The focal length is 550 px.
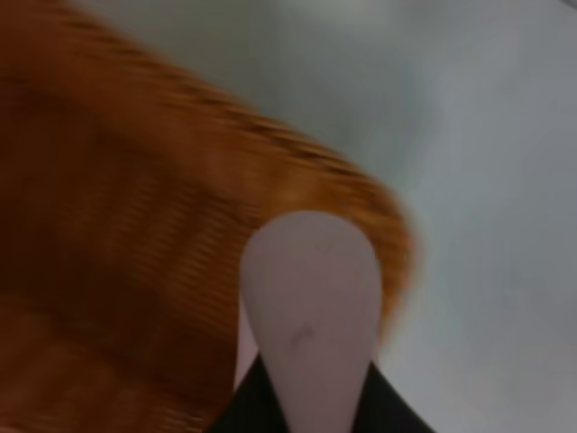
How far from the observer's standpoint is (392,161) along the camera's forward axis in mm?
366

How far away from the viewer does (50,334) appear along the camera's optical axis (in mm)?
358

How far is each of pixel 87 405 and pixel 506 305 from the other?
274 mm

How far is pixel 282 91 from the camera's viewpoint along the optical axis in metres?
0.37

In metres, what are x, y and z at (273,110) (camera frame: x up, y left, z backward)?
(0.071, 0.011, -0.366)

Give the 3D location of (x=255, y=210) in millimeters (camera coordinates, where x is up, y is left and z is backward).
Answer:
(4, 23, -363)

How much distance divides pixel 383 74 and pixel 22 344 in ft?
0.96

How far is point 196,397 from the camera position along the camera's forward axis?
0.36 metres

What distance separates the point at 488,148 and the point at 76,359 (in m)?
0.30

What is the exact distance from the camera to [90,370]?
354mm

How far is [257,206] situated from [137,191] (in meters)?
0.08

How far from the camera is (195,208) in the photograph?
0.36 meters

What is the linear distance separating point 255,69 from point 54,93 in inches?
5.22

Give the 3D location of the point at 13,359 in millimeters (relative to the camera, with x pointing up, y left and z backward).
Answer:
(-88, 173, -345)

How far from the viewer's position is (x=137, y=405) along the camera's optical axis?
1.159ft

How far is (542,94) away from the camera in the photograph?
369 millimetres

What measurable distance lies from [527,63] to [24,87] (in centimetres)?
33.3

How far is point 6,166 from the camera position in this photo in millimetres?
363
